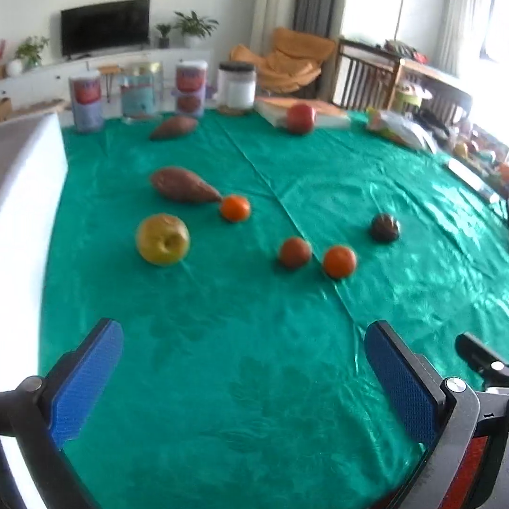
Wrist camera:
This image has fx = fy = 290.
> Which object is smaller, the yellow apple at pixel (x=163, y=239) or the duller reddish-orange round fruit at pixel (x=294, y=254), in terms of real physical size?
the duller reddish-orange round fruit
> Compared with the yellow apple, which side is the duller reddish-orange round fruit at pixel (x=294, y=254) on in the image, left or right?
right
